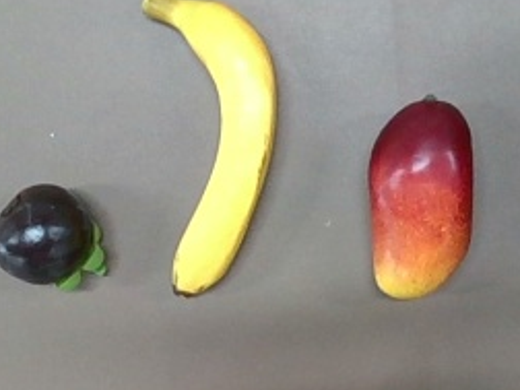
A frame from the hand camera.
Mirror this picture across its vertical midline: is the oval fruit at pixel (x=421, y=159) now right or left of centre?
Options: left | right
left
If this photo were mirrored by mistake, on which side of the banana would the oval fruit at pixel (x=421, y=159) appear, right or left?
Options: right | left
left
